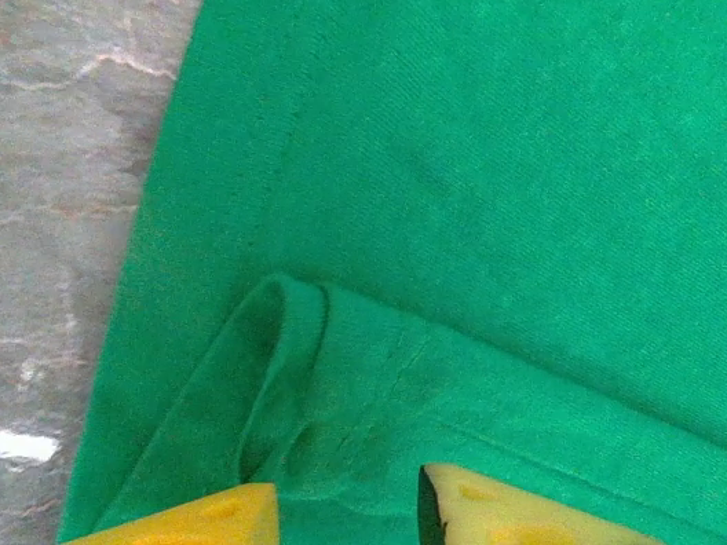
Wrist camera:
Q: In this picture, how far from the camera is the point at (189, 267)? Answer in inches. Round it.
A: 4in.
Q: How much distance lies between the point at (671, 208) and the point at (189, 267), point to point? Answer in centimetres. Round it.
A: 10cm.
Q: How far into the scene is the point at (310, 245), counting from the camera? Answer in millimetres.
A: 97mm.
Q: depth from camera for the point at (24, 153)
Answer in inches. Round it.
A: 3in.
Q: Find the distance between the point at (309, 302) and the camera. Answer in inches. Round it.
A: 4in.
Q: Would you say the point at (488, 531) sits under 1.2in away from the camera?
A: No.
